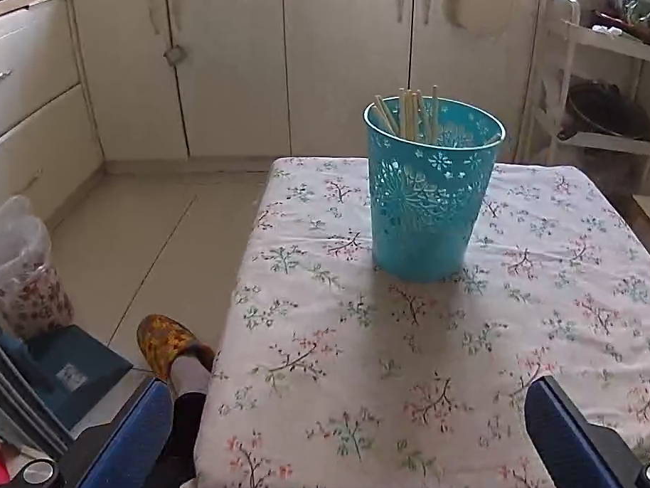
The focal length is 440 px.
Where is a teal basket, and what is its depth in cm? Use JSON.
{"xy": [426, 191], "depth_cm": 37.7}
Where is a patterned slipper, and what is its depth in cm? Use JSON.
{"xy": [161, 339], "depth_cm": 77.6}
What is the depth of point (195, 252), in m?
1.194
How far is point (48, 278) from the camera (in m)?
0.847
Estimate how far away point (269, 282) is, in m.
0.448
